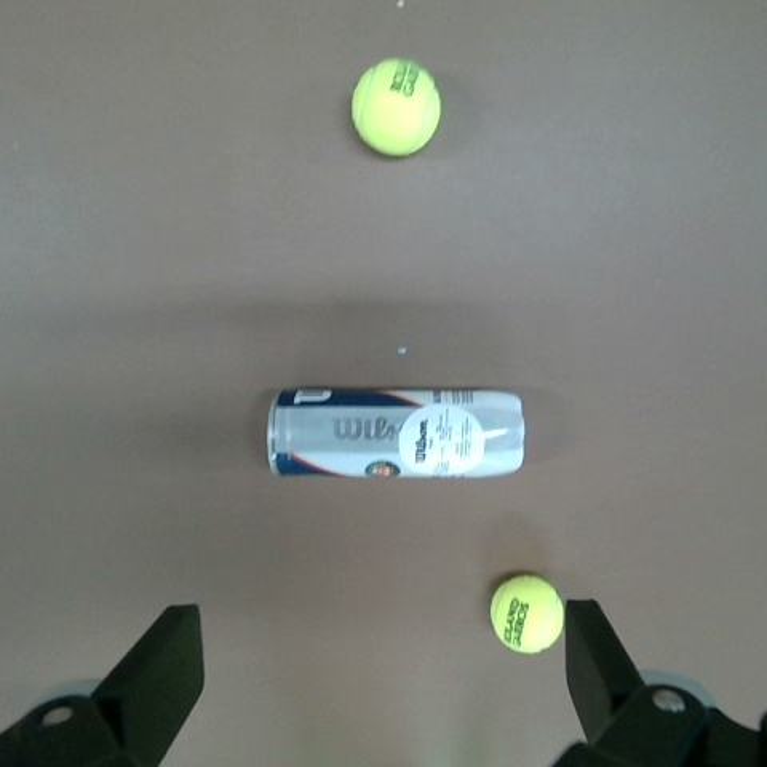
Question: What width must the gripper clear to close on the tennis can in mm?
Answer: 71

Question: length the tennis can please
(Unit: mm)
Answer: 210

